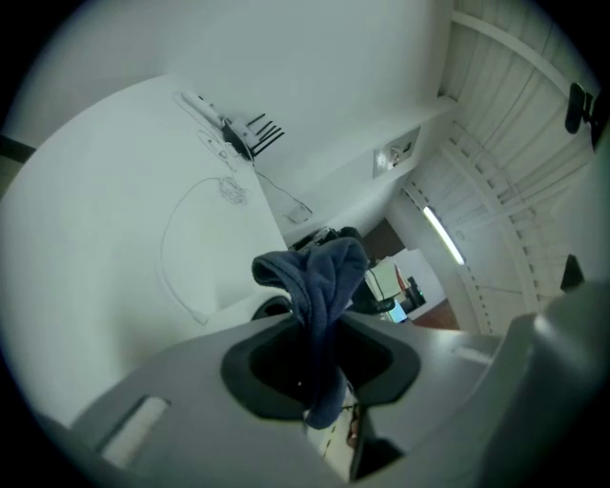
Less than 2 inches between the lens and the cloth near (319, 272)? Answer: No
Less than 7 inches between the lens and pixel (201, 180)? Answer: No
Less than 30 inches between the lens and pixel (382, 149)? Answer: No
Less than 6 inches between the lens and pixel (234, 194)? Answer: No
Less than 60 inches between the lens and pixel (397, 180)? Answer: No
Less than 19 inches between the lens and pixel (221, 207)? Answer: Yes
